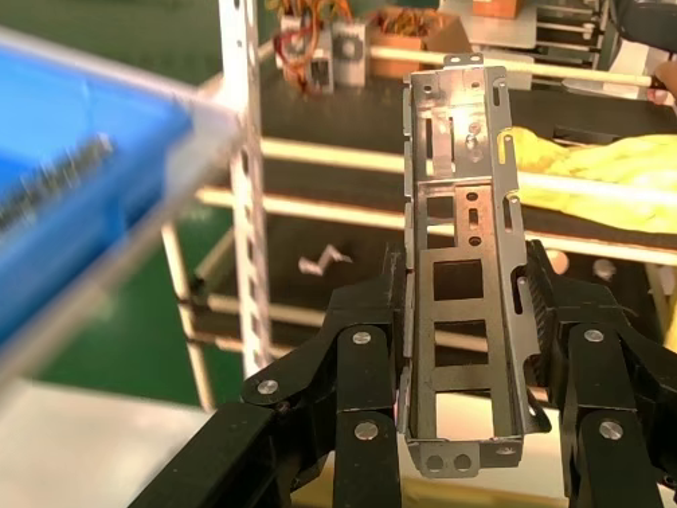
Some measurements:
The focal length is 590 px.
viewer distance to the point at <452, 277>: 167 millimeters
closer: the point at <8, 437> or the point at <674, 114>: the point at <8, 437>
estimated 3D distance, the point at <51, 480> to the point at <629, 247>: 872 millimeters
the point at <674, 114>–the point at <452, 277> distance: 1512 millimeters
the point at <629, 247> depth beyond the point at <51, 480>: 332 millimeters
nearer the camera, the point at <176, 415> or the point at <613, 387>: the point at <613, 387>
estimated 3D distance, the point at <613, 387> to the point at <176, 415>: 640 millimeters
